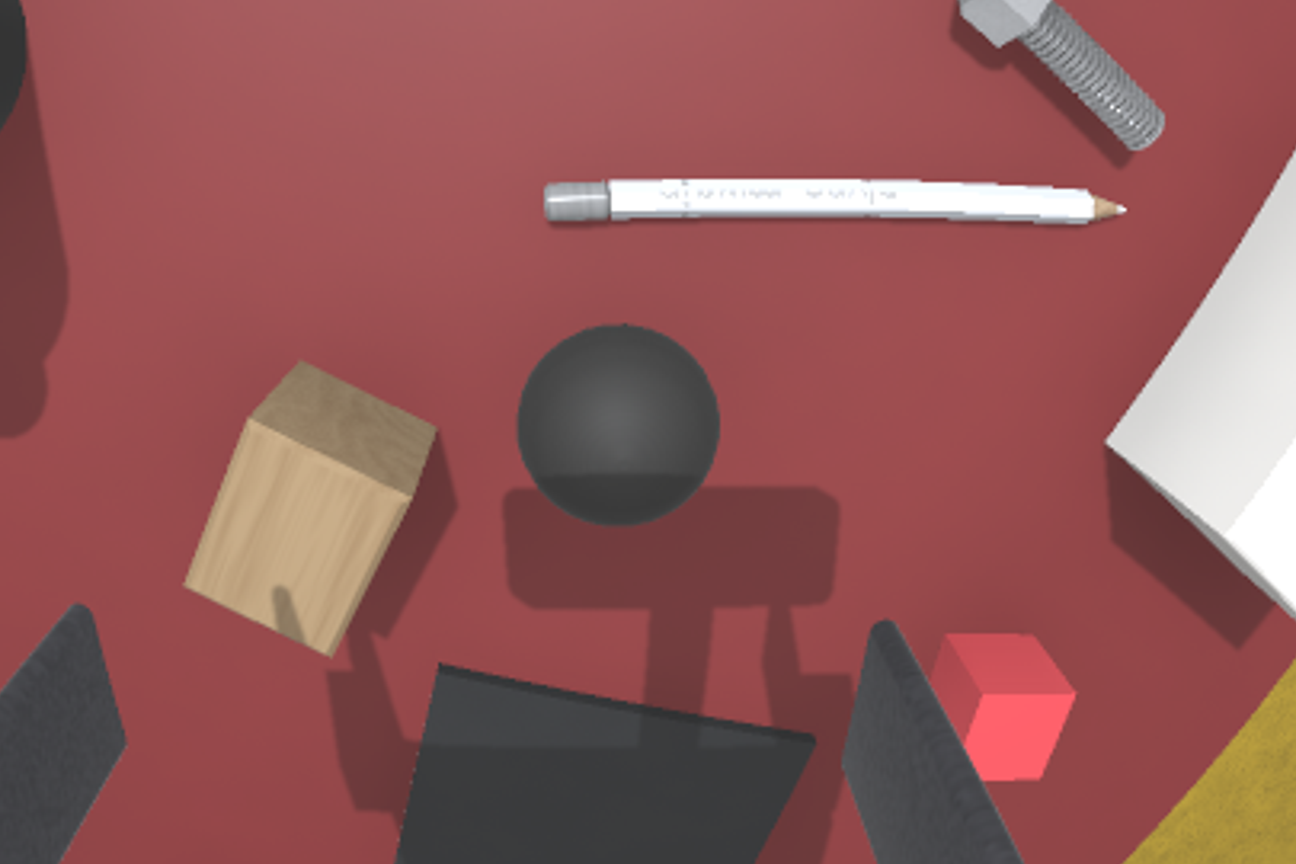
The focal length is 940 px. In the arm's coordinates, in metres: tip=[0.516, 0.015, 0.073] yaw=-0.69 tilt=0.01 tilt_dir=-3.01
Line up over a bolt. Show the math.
Bolt: at (1028, 11)
Where the gripper would land: (512, 414)
Offset right in the picture ≈ 0.101 m
Offset up in the picture ≈ 0.091 m
Picture right, in the arm's axes = (cos(yaw), sin(yaw)) = (cos(-0.69), sin(-0.69)) = (0.771, -0.637)
Picture up, in the arm's axes = (-sin(yaw), cos(yaw)) = (0.637, 0.771)
Move = offset right · picture right + offset up · picture up = 0.101 · (0.771, -0.637) + 0.091 · (0.637, 0.771) = (0.136, 0.006) m
New position = tip + move = (0.516, 0.015) + (0.136, 0.006) = (0.652, 0.021) m
Length of the move = √(0.136² + 0.006²) = 0.136 m
Lined up already (within 0.02 m)? 0.136 ≥ 0.02, so no
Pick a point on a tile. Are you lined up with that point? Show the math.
Tile: at (584, 820)
Where the gripper would land: (512, 414)
Offset right in the picture ≈ 0.019 m
Offset up in the picture ≈ -0.115 m
Picture right, in the arm's axes = (cos(yaw), sin(yaw)) = (cos(-0.69), sin(-0.69)) = (0.771, -0.637)
Picture up, in the arm's axes = (-sin(yaw), cos(yaw)) = (0.637, 0.771)
Move = offset right · picture right + offset up · picture up = 0.019 · (0.771, -0.637) + (-0.115) · (0.637, 0.771) = (-0.059, -0.101) m
New position = tip + move = (0.516, 0.015) + (-0.059, -0.101) = (0.457, -0.086) m
Length of the move = √((-0.059)² + (-0.101)²) = 0.117 m
Lined up (within 0.02 m)? 0.117 ≥ 0.02, so no
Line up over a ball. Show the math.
Ball: at (619, 424)
Where the gripper would land: (512, 414)
Offset right in the picture ≈ 0.021 m
Offset up in the picture ≈ 0.012 m
Picture right, in the arm's axes = (cos(yaw), sin(yaw)) = (cos(-0.69), sin(-0.69)) = (0.771, -0.637)
Picture up, in the arm's axes = (-sin(yaw), cos(yaw)) = (0.637, 0.771)
Move = offset right · picture right + offset up · picture up = 0.021 · (0.771, -0.637) + 0.012 · (0.637, 0.771) = (0.024, -0.004) m
New position = tip + move = (0.516, 0.015) + (0.024, -0.004) = (0.540, 0.011) m
Length of the move = √(0.024² + (-0.004)²) = 0.024 m
Lined up already (within 0.02 m)? 0.024 ≥ 0.02, so no
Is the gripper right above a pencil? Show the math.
Pencil: at (820, 200)
Where the gripper would land: (512, 414)
Offset right in the picture ≈ 0.062 m
Offset up in the picture ≈ 0.049 m
Picture right, in the arm's axes = (cos(yaw), sin(yaw)) = (cos(-0.69), sin(-0.69)) = (0.771, -0.637)
Picture up, in the arm's axes = (-sin(yaw), cos(yaw)) = (0.637, 0.771)
Move = offset right · picture right + offset up · picture up = 0.062 · (0.771, -0.637) + 0.049 · (0.637, 0.771) = (0.079, -0.002) m
New position = tip + move = (0.516, 0.015) + (0.079, -0.002) = (0.595, 0.013) m
Length of the move = √(0.079² + (-0.002)²) = 0.079 m
Lined up (within 0.02 m)? 0.079 ≥ 0.02, so no
